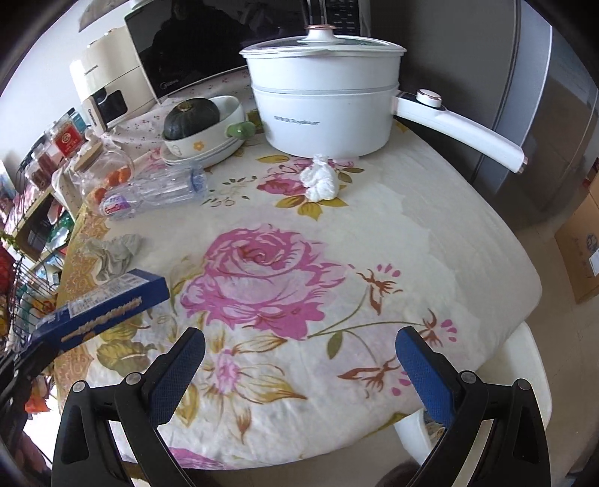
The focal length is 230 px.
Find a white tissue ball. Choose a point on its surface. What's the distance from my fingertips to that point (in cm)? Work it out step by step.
Where the fingertips would meet: at (303, 327), depth ≈ 12.9 cm
White tissue ball: at (320, 180), depth ≈ 26.1 cm
Ahead = object depth − fingertip depth = 26.1 − 12.9 = 13.2 cm
Right of the fingertips ≈ 2.2 cm
Down from the fingertips ≈ -13.6 cm
Total distance = √(ahead² + right² + down²) = √(13.2² + 2.2² + (-13.6)²) = 19.1 cm
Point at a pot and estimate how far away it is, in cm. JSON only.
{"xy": [326, 108], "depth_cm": 23.0}
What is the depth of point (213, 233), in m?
0.273
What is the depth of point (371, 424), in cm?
15.5
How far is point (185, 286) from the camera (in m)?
0.243
